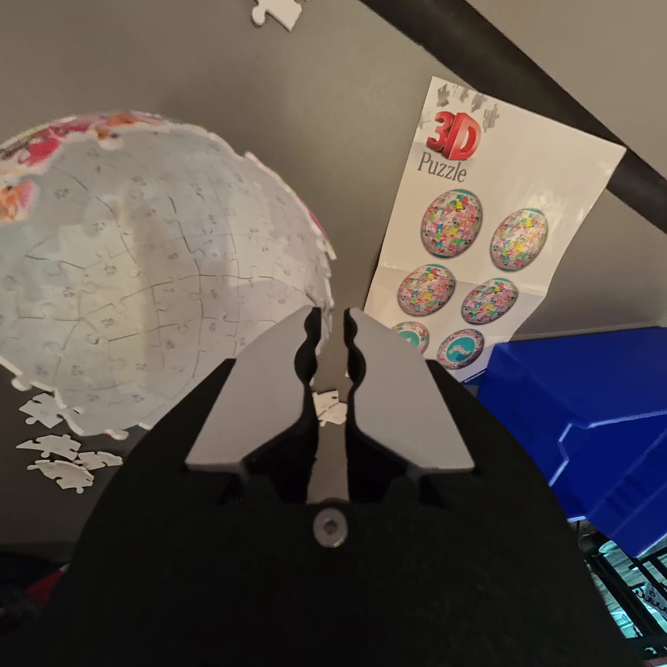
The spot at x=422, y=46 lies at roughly 15 centimeters from the camera.
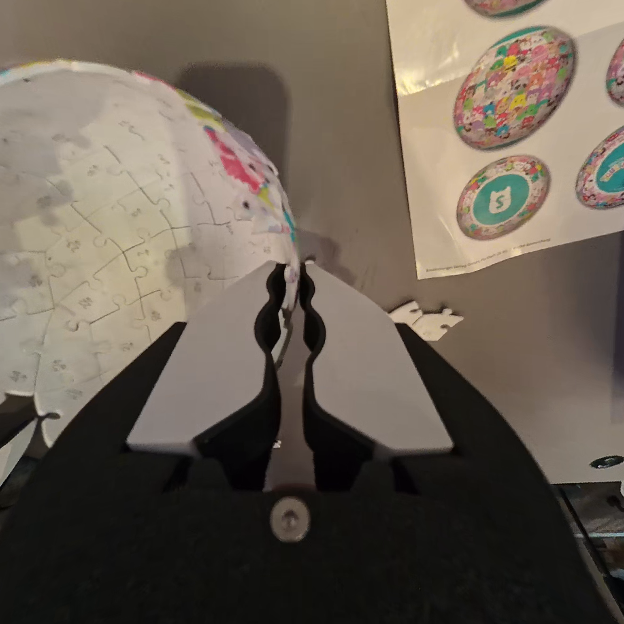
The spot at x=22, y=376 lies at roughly 12 centimeters from the camera.
